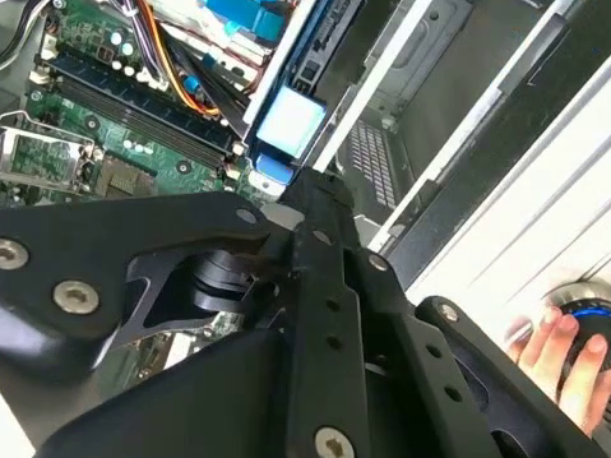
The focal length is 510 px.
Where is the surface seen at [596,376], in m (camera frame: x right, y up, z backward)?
(0.257, -0.131, -0.455)

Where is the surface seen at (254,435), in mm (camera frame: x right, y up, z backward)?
(-7, -29, -71)

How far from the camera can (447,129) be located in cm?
28.1

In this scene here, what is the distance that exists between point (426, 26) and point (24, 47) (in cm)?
28.3

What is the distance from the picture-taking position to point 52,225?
82 mm

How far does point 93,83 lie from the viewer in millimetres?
326

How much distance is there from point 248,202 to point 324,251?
0.85 inches

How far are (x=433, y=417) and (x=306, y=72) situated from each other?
0.165 metres

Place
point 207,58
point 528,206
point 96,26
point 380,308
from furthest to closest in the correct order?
point 528,206
point 96,26
point 207,58
point 380,308

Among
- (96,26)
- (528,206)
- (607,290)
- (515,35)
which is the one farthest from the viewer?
(607,290)

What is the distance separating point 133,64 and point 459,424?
33.2cm

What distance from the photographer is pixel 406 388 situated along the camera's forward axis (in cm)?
9.2

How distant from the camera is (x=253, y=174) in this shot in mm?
233

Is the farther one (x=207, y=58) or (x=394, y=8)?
(x=207, y=58)

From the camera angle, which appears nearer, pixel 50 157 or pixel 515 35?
pixel 515 35

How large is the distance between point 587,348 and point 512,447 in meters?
0.384

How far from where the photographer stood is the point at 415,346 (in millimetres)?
97

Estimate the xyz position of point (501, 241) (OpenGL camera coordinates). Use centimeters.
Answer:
(16.7, -1.1, -43.6)

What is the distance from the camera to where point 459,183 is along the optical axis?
214 millimetres

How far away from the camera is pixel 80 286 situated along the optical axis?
7.4 centimetres

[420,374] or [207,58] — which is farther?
[207,58]

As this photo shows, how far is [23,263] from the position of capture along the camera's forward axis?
7.2 centimetres

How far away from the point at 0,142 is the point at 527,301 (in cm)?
46.0
